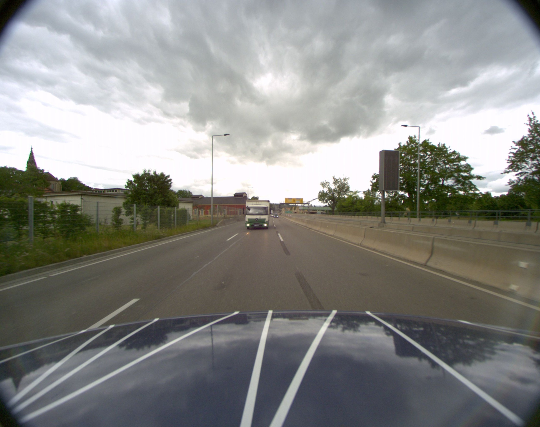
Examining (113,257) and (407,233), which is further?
(113,257)

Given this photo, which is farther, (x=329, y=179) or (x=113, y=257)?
(x=329, y=179)

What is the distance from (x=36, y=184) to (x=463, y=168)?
46107 mm

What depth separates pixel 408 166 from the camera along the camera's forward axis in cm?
2644

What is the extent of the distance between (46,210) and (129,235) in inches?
129

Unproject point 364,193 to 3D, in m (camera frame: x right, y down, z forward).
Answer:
(21.72, -5.08, 43.88)

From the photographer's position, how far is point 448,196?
27.6 m

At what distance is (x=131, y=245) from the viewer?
9469mm

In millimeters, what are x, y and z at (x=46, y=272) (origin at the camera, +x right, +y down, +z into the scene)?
(-6478, 1643, 5474)

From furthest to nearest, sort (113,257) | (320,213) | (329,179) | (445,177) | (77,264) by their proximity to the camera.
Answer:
(329,179), (320,213), (445,177), (113,257), (77,264)

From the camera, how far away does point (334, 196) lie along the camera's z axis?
240 feet

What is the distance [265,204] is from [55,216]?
589 inches

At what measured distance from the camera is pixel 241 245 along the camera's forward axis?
33.9 feet

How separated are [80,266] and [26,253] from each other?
1274 mm

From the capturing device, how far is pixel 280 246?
9111mm

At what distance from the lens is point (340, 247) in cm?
878

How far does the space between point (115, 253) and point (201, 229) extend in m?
10.9

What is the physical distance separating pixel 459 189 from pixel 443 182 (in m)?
2.65

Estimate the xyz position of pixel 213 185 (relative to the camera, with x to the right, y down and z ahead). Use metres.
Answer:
(-6.96, -3.59, 22.90)

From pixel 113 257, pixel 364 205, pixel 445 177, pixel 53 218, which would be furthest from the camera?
pixel 364 205

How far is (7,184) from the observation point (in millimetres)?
15424

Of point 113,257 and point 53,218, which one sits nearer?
point 113,257

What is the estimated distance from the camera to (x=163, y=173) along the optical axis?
2670 cm
